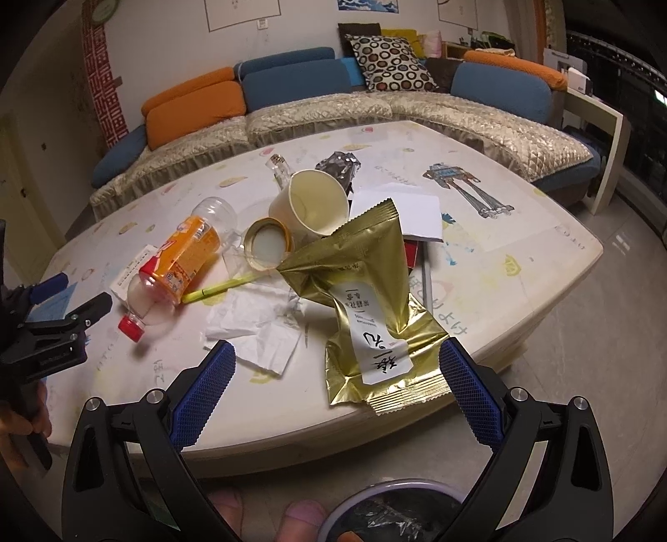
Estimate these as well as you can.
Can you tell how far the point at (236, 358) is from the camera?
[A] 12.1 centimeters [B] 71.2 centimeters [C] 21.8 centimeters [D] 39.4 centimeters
C
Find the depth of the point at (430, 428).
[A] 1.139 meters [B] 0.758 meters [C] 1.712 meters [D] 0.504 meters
D
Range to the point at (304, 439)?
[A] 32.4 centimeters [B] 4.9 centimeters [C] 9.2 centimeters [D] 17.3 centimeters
D
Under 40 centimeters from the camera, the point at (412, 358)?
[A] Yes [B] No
A
